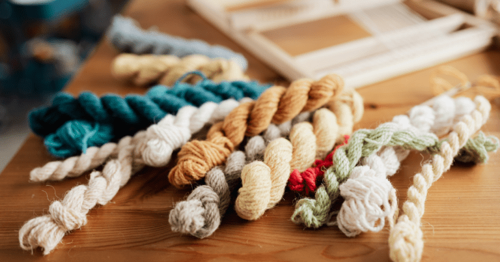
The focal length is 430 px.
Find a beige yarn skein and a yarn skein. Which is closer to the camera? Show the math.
Beige yarn skein: pixel (172, 69), depth ≈ 42.7 cm
Yarn skein: pixel (125, 113), depth ≈ 34.4 cm
Comparison: 34.4 < 42.7
Closer to the camera: yarn skein
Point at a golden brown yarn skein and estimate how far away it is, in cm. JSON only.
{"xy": [253, 124], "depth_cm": 32.8}
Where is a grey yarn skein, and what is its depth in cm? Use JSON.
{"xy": [163, 42], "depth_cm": 47.7}
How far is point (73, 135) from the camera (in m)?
0.335
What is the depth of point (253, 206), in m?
0.277
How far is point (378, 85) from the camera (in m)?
0.421
